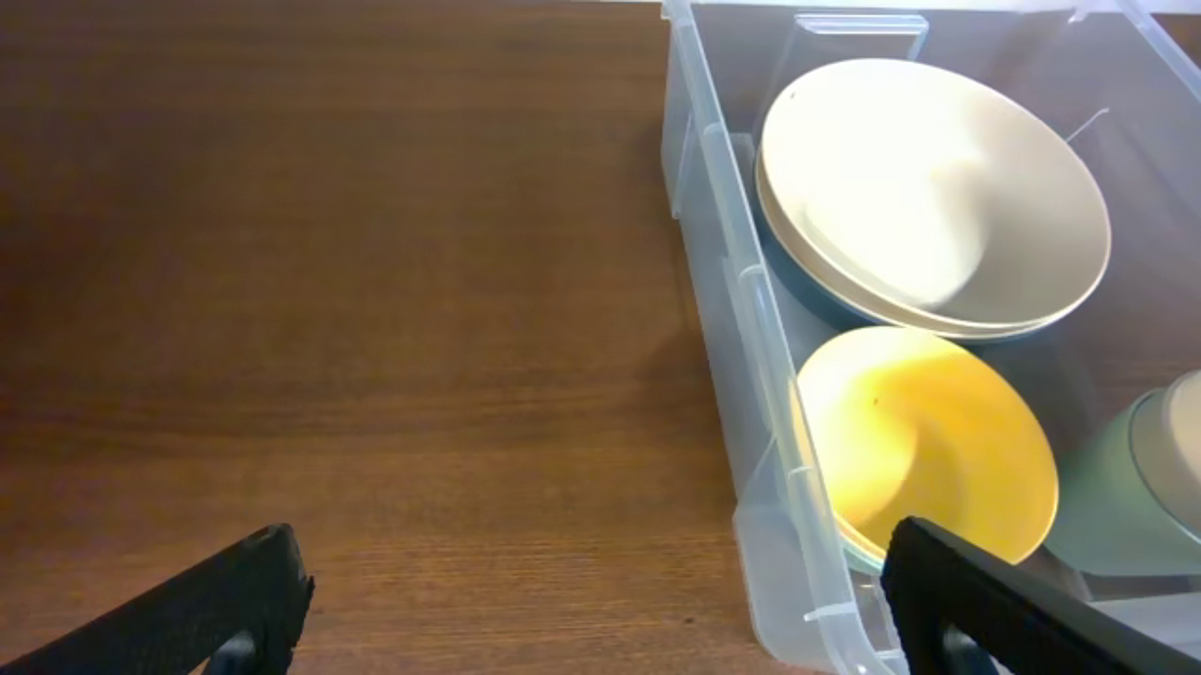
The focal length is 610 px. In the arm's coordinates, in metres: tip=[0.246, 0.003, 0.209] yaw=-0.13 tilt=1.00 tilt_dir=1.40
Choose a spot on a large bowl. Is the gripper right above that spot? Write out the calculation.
Large bowl: pixel (935, 194)
Where the gripper would land: (572, 654)
Offset right in the picture ≈ 0.238 m
Offset up in the picture ≈ 0.277 m
Picture right, in the arm's axes = (cos(yaw), sin(yaw)) = (cos(-0.13), sin(-0.13)) = (0.992, -0.130)
Picture up, in the arm's axes = (-sin(yaw), cos(yaw)) = (0.130, 0.992)
Move = offset right × picture right + offset up × picture up = 0.238 × (0.992, -0.130) + 0.277 × (0.130, 0.992) = (0.272, 0.244) m
New position = tip + move = (0.246, 0.003) + (0.272, 0.244) = (0.518, 0.247) m
Length of the move = √(0.272² + 0.244²) = 0.365 m
Lined up (within 0.02 m)? 0.365 ≥ 0.02, so no
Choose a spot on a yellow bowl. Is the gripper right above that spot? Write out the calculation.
Yellow bowl: pixel (931, 449)
Where the gripper would land: (572, 654)
Offset right in the picture ≈ 0.190 m
Offset up in the picture ≈ 0.097 m
Picture right, in the arm's axes = (cos(yaw), sin(yaw)) = (cos(-0.13), sin(-0.13)) = (0.992, -0.130)
Picture up, in the arm's axes = (-sin(yaw), cos(yaw)) = (0.130, 0.992)
Move = offset right × picture right + offset up × picture up = 0.190 × (0.992, -0.130) + 0.097 × (0.130, 0.992) = (0.201, 0.072) m
New position = tip + move = (0.246, 0.003) + (0.201, 0.072) = (0.447, 0.075) m
Length of the move = √(0.201² + 0.072²) = 0.214 m
Lined up (within 0.02 m)? 0.214 ≥ 0.02, so no
